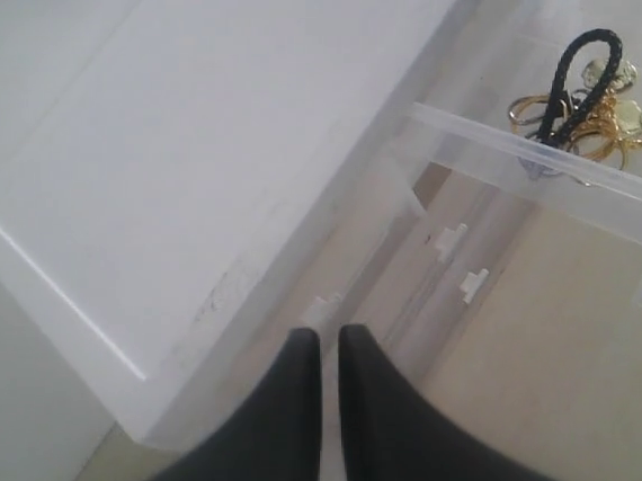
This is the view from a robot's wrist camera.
Could you tell me how far to the left or right the black strap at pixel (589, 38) is from the fingers?
A: left: 147 mm
B: right: 147 mm
B
After a 520 mm push forward along its pointing axis, is the end effector still shy of the black strap?
A: No
B: Yes
A
